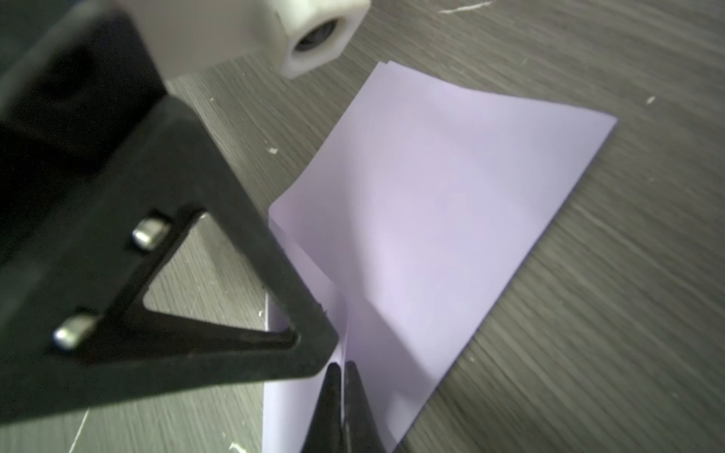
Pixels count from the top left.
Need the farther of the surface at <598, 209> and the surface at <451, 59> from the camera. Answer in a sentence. Between the surface at <598, 209> and the surface at <451, 59>, the greater distance from the camera belongs to the surface at <451, 59>.
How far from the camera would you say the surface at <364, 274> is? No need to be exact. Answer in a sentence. The camera is separated from the surface at <364, 274> by 4 inches.
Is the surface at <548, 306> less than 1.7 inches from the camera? No
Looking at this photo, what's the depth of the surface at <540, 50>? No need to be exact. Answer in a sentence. In this image, the depth of the surface at <540, 50> is roughly 4 inches.
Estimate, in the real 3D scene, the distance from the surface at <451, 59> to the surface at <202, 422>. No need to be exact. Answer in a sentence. The surface at <451, 59> and the surface at <202, 422> sit about 8 inches from each other.
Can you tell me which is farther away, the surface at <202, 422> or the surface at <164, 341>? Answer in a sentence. When the surface at <202, 422> and the surface at <164, 341> are compared by camera distance, the farther is the surface at <202, 422>.
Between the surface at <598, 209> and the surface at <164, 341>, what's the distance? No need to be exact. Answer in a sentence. distance from the surface at <598, 209> to the surface at <164, 341> is roughly 5 inches
